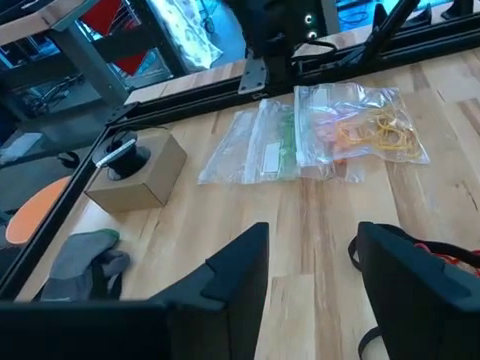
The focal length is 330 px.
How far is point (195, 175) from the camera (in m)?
0.49
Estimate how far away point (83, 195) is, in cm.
54.2
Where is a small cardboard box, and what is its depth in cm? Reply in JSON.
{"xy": [141, 191], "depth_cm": 44.0}
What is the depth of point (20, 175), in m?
2.53
